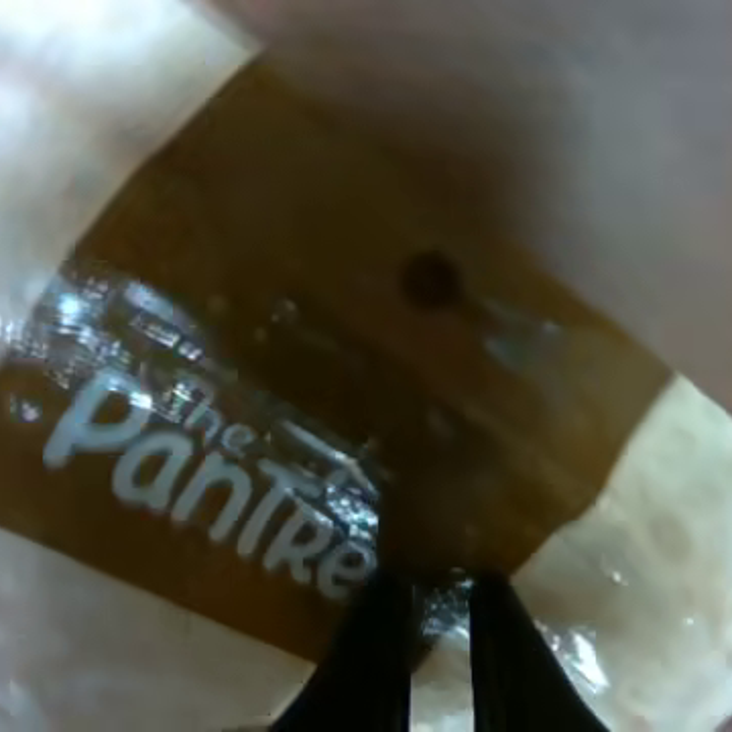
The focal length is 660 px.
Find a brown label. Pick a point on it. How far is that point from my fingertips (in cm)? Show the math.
Where the fingertips would meet: pixel (458, 605), depth ≈ 9.5 cm
Brown label: pixel (306, 389), depth ≈ 9.0 cm
Ahead = object depth − fingertip depth = 9.0 − 9.5 = -0.5 cm
Right of the fingertips ≈ -2.1 cm
Down from the fingertips ≈ -3.1 cm
Total distance = √(ahead² + right² + down²) = √((-0.5)² + (-2.1)² + (-3.1)²) = 3.8 cm
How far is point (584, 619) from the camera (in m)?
0.098
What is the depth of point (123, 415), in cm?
8.9
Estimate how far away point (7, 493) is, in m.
0.091
